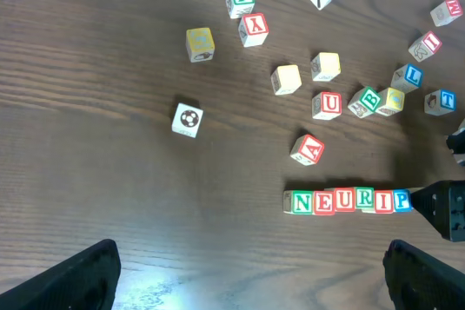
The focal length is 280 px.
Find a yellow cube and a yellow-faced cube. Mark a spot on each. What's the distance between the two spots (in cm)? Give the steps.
Yellow cube: at (391, 105), depth ≈ 41.3 cm
Yellow-faced cube: at (285, 77), depth ≈ 37.5 cm
Difference across the image ≈ 16.4 cm
Depth difference = 41.3 − 37.5 = 3.8 cm
Total distance = √(difference across the image² + depth difference²) = √(16.4² + 3.8²) = 16.8 cm
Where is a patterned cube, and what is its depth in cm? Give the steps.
Location: (328, 100)
Edges: (312, 105), (341, 105)
Apparent span = 341 − 312 = 29 px
Actual span ≈ 3.9 cm
Distance = focal length × actual span / apparent span = 280 × 3.9 / 29 = 37.7 cm
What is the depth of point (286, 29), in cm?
42.1
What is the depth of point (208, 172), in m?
0.362
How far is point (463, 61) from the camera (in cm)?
50.3
